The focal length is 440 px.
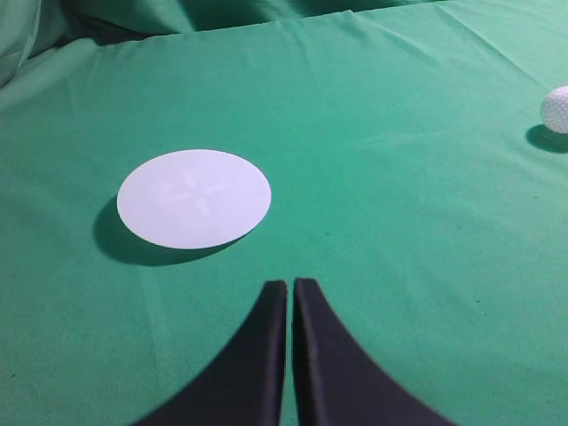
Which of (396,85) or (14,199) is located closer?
(14,199)

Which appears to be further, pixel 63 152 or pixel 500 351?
pixel 63 152

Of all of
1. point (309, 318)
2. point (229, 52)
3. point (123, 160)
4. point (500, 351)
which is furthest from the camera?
point (229, 52)

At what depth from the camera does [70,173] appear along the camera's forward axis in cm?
38.7

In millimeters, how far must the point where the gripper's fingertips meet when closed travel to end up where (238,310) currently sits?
153

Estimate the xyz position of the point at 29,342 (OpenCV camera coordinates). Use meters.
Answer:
(-0.148, 0.084, 0.256)

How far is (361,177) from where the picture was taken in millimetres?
358

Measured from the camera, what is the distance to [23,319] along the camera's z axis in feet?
0.882

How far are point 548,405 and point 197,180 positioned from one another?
27.0cm

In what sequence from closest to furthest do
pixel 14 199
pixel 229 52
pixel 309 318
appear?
pixel 309 318, pixel 14 199, pixel 229 52

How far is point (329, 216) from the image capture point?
0.325m

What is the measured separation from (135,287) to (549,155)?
33.7 cm

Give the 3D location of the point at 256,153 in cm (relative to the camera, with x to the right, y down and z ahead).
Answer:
(-2.5, -4.0, 39.6)

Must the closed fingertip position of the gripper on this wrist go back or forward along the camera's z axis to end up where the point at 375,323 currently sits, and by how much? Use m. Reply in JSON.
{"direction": "forward", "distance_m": 0.132}

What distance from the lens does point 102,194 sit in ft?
1.185

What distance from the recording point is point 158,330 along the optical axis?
0.846 feet

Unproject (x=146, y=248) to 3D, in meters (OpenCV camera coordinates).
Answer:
(-0.097, 0.035, 0.311)

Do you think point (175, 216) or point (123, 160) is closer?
point (175, 216)

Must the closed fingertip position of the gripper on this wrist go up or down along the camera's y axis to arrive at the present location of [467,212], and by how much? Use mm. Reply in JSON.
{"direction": "up", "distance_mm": 21}

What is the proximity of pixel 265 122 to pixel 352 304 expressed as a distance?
0.233 metres

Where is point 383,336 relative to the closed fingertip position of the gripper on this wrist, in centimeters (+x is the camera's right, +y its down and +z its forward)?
(5.4, 4.6, 12.6)

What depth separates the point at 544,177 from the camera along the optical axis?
0.341 m

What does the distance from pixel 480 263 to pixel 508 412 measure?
0.312 ft

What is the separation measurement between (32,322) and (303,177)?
0.216m

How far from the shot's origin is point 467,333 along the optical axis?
9.63 inches

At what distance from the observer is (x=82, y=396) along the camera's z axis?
0.230 m

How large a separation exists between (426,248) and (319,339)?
0.227m
